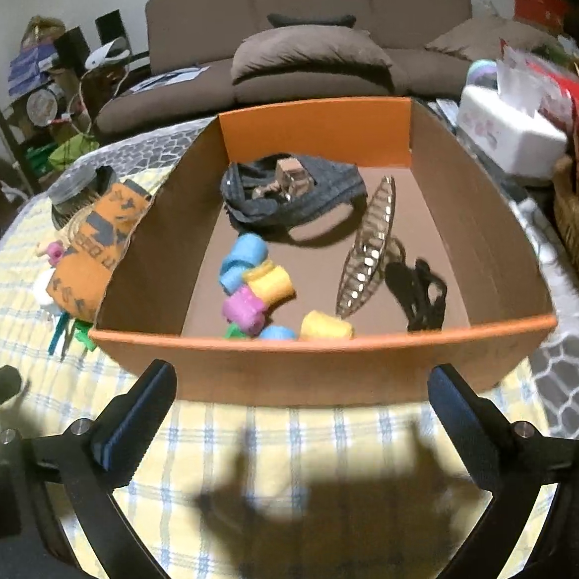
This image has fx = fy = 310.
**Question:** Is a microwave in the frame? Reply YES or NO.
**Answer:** NO

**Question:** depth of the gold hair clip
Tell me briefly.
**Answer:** From the lens, the gold hair clip is about 24.5 cm away.

